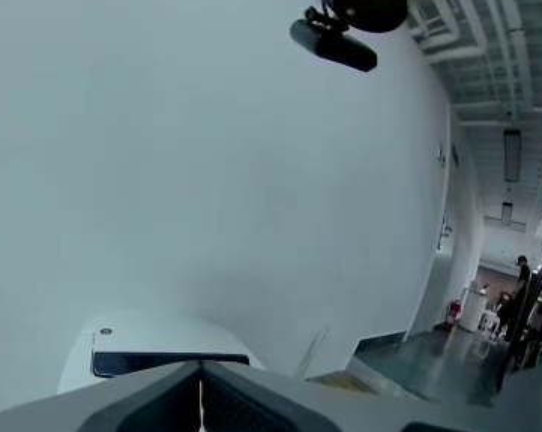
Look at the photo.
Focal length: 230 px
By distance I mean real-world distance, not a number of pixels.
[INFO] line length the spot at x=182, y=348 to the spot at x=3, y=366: 0.487 m
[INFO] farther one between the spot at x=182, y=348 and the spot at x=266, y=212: the spot at x=266, y=212
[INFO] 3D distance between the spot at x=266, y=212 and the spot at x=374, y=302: 0.792 m
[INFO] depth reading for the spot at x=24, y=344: 0.258 m
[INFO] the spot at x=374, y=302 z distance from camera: 1.060 m
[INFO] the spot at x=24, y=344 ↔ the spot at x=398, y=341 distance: 2.005 m
